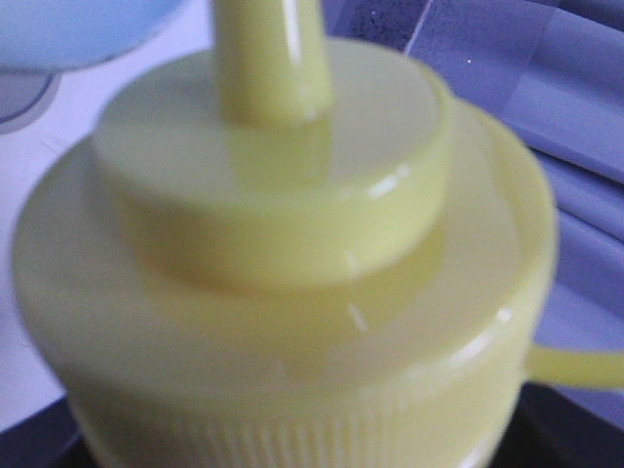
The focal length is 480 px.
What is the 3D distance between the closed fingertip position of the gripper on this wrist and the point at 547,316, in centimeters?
86.8

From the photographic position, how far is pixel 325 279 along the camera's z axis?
1.77 inches

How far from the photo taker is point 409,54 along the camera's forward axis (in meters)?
0.274

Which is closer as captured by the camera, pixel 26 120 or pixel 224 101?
pixel 224 101

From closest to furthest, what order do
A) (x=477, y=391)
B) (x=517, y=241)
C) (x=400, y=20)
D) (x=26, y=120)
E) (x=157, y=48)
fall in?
(x=477, y=391), (x=517, y=241), (x=26, y=120), (x=157, y=48), (x=400, y=20)

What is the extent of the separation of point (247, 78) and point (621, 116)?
0.898 meters

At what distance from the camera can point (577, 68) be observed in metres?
0.807

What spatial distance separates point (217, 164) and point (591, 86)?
92.6 cm

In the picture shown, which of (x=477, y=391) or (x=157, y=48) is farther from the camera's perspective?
(x=157, y=48)

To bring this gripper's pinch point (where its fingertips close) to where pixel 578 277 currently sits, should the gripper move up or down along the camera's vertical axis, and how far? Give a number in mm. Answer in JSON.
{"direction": "down", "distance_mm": 62}

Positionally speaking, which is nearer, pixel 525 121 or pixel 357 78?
pixel 357 78

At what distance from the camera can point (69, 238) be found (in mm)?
46

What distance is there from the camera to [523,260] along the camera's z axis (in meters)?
0.095

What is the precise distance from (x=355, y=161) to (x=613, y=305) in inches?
37.17

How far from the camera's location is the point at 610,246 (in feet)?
2.560

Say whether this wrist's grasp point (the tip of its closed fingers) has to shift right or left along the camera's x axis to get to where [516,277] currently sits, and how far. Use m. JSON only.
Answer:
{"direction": "right", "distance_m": 0.021}

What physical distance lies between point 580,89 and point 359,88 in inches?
35.11

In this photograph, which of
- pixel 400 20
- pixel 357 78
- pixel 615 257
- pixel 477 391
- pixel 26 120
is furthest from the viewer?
pixel 615 257

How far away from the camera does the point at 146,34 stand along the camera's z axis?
0.256ft

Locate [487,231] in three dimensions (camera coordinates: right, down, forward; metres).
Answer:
(0.023, 0.001, 0.062)

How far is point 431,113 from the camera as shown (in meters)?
0.067

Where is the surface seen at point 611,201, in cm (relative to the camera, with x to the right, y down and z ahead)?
(48.9, -3.5, 78.2)

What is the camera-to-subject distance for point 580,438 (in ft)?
0.138

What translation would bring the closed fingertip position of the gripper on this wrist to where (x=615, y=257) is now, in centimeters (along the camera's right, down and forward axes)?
(49.3, 2.5, 66.7)

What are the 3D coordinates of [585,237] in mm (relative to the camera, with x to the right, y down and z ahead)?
(453, 24, 794)

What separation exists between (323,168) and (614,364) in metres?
0.055
